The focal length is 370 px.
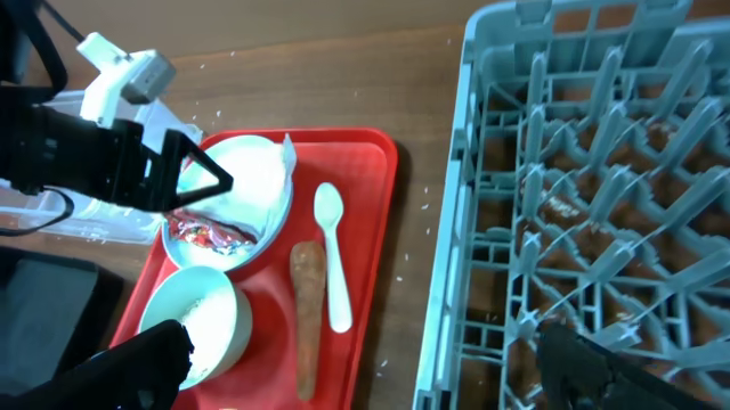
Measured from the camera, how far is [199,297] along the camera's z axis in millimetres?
398

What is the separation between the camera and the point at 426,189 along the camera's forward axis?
38.6 cm

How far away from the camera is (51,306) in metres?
0.495

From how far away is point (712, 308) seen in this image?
0.257 m

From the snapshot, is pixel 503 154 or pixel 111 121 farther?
pixel 503 154

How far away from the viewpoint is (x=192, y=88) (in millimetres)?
598

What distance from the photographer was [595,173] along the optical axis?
0.327 m

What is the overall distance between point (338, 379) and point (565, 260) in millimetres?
221

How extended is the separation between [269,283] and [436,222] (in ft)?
0.617

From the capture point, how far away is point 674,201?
0.983 ft

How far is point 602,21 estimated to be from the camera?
32.1 cm

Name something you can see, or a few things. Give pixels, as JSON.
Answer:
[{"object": "grey rack", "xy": [605, 171]}]

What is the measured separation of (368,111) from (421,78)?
75 mm

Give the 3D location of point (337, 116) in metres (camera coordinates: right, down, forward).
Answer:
(-0.031, -0.110, 0.469)

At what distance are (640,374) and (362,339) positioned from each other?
11.20 inches

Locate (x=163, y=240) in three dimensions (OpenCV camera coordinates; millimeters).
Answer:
(-238, 45, 444)

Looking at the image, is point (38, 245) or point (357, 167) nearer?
point (357, 167)

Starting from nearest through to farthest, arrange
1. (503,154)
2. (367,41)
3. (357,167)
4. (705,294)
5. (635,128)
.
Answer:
1. (705,294)
2. (635,128)
3. (503,154)
4. (357,167)
5. (367,41)
